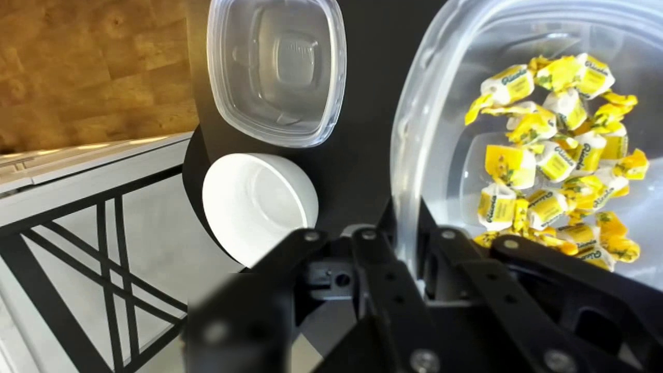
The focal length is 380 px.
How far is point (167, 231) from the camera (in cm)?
117.7
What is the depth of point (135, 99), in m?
1.691
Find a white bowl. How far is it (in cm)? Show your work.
Position in the image: (259, 202)
Opposite edges: (211, 228), (302, 170)
Size in the image = sqrt((302 - 211)^2 + (228 - 170)^2) = 108 px
Actual size: about 14.4 cm
Depth = focal length * actual size / size in the image = 380 * 14.4 / 108 = 50.7 cm
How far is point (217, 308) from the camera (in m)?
0.092
